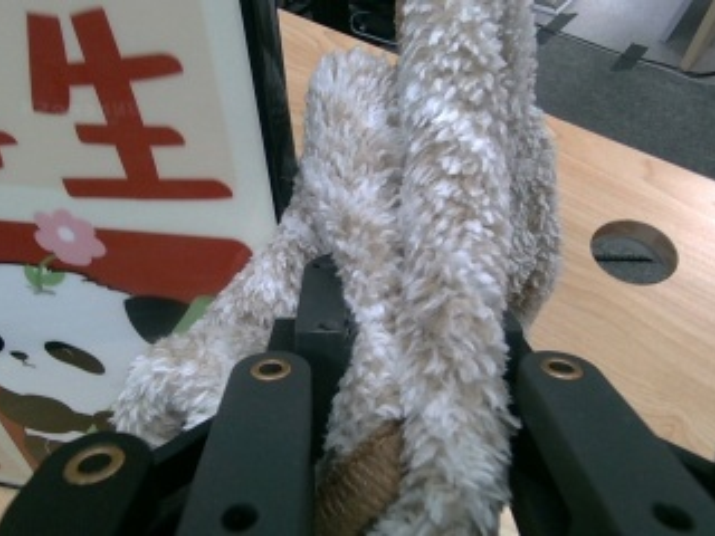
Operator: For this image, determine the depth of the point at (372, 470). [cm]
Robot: I'd say 7.1 cm.
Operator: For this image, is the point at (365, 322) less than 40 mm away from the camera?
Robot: no
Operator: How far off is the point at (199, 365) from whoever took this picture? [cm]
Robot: Roughly 9.4 cm from the viewpoint.
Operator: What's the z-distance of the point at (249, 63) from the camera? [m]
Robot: I'd estimate 0.100 m.
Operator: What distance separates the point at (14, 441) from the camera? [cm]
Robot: It's about 22.0 cm away.
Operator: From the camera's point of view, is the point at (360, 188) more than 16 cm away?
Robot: no
